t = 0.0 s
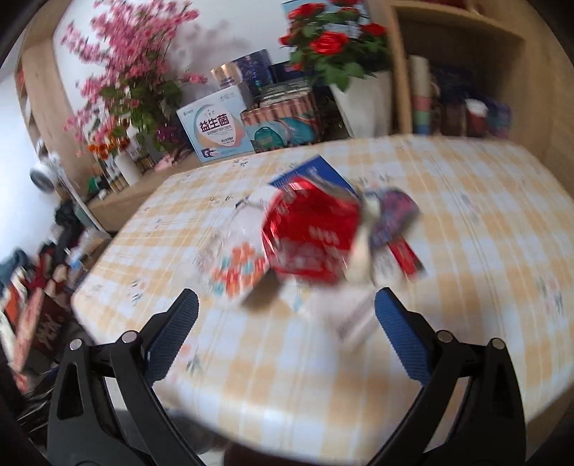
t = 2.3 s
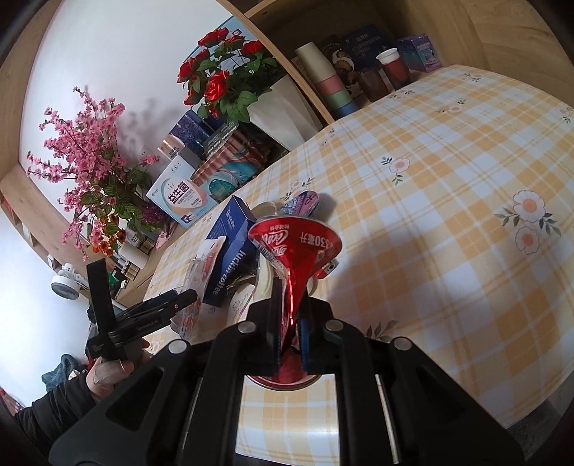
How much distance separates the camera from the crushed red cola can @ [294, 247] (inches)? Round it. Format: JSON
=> {"value_in": 4}
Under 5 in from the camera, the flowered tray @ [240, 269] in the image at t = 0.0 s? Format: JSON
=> {"value": false}
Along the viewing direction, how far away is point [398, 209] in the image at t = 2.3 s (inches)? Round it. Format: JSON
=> {"value_in": 8}
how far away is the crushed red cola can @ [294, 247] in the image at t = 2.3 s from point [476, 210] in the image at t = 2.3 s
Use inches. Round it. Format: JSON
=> {"value_in": 7}
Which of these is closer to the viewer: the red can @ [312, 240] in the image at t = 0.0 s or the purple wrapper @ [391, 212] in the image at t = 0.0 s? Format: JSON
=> {"value": "red can"}
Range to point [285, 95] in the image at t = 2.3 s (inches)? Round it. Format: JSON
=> {"value_in": 18}
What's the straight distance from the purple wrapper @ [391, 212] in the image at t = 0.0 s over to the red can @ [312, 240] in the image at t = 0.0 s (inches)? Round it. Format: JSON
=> {"value_in": 5}
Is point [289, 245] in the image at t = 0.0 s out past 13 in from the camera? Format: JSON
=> {"value": false}
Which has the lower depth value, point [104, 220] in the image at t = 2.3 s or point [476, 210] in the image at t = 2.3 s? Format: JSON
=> {"value": "point [476, 210] in the image at t = 2.3 s"}
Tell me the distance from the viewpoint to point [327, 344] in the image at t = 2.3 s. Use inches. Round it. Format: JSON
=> {"value_in": 3}
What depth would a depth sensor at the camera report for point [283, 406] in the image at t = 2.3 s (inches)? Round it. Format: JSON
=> {"value_in": 6}
